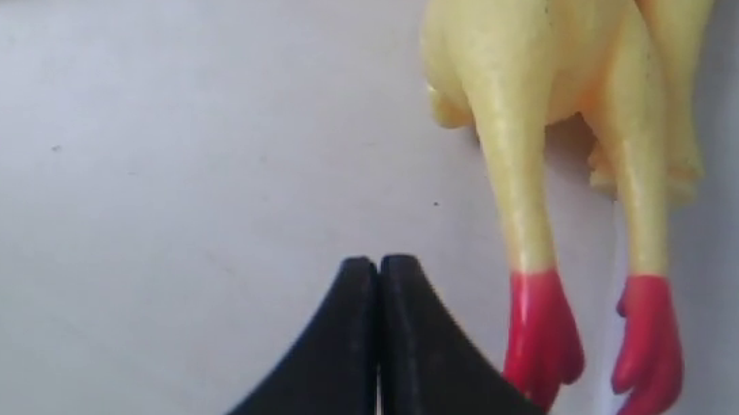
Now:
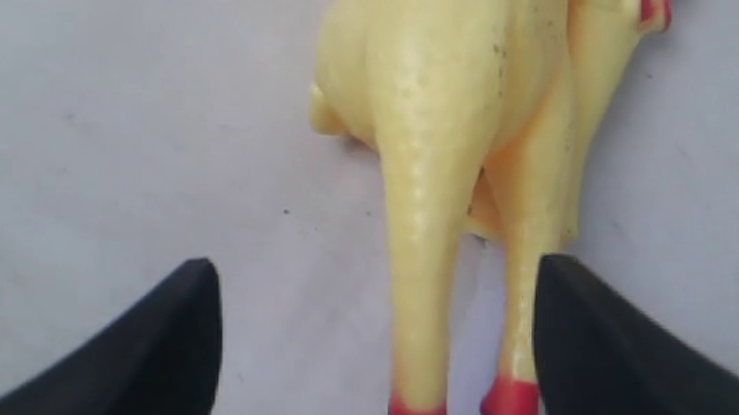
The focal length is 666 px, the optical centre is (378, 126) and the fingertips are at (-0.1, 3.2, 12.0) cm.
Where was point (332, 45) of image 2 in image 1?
[426, 41]
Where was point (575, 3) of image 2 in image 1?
out of view
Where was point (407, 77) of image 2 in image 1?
[470, 32]
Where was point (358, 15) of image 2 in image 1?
[437, 11]
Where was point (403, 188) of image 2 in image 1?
[484, 109]
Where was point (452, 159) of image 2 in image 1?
[519, 78]
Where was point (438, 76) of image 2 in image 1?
[495, 25]
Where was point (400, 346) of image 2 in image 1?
[508, 230]
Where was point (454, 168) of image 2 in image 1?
[523, 84]
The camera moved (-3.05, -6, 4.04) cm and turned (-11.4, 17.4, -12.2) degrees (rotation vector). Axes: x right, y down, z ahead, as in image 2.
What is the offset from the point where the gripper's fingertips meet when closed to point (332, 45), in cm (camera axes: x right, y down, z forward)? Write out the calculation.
Match in image 1: (426, 41)
Lens distortion: small
Without the rotation = (426, 41) rotated by (11.4, -17.4, 12.2) degrees = (253, -112)
Shift in y = -112 - 45 = -157 px
Pixels from centre = -112 - 126 = -238 px
Depth = (focal length * move down - pixels from centre * move ahead) / shift = (666 * (-6) - (-238) * 4.04) / (-157) = (-3996 - (-961.52)) / (-157) = -3034.48 / (-157) = 19.3 cm
Right of the camera = (x - centre x) * depth / focal length = (332 - 378) * 19.3 / 666 = -1.3 cm
Down from the camera = (y - centre y) * depth / focal length = (45 - 126) * 19.3 / 666 = -2.3 cm
From the fingertips = (right, down, depth) - fingertips = (-1.3, -2.3, 19.3) - (-0.1, 3.2, 12.0) = (-1.2, -5.5, 7.3) cm
Would the fingertips close on that exact spot? no
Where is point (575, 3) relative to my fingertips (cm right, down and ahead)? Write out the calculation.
Match in image 1: out of view, so can't triangulate
Estimated depth ≈ 23.7 cm
Right of the camera = (x - centre x) * depth / focal length = (575 - 378) * 23.7 / 666 = 7.0 cm
Down from the camera = (y - centre y) * depth / focal length = (3 - 126) * 23.7 / 666 = -4.4 cm
From the fingertips = (right, down, depth) - fingertips = (7.0, -4.4, 23.7) - (-0.1, 3.2, 12.0) = (7.1, -7.6, 11.7) cm
Would the fingertips close on that exact spot? no
